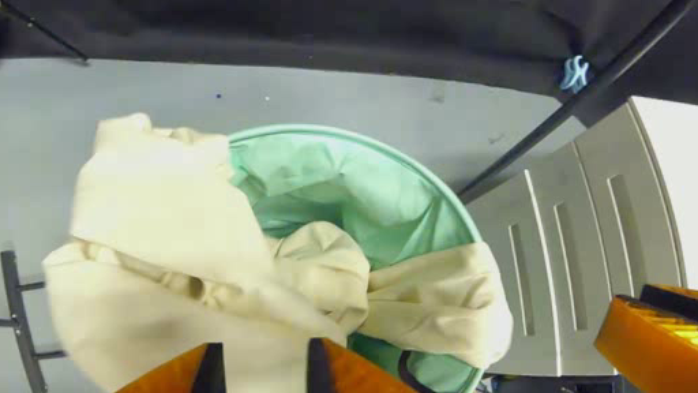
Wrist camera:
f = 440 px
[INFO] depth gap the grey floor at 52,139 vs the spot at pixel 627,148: 21.2 centimetres
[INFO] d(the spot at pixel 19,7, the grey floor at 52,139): 34.2 centimetres
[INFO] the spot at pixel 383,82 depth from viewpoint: 103.3 centimetres
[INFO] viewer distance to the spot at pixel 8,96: 71.1 centimetres
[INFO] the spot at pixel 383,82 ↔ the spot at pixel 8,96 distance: 88.6 centimetres
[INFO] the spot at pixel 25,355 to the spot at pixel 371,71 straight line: 100.7 centimetres
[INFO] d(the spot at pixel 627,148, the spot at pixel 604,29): 62.9 centimetres
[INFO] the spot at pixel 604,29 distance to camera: 90.1 centimetres
